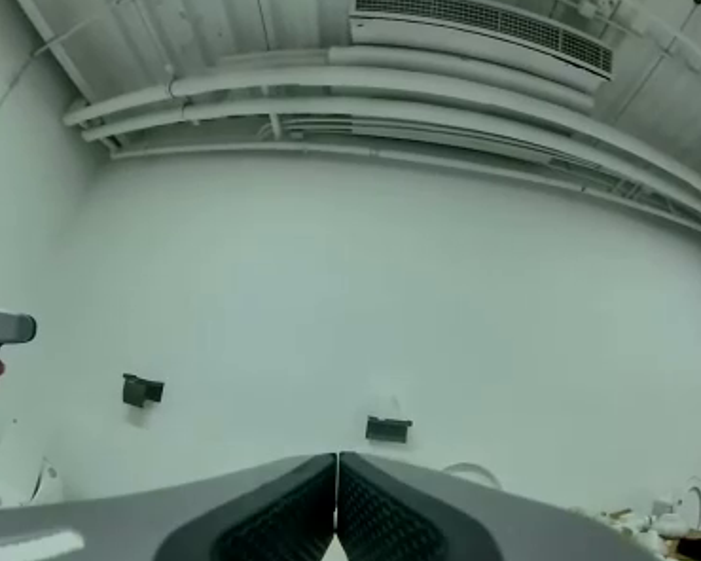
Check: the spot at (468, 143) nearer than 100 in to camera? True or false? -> True.
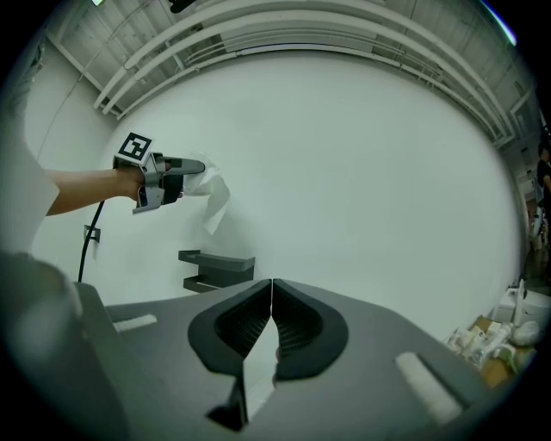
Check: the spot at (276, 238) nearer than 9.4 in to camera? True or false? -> False.
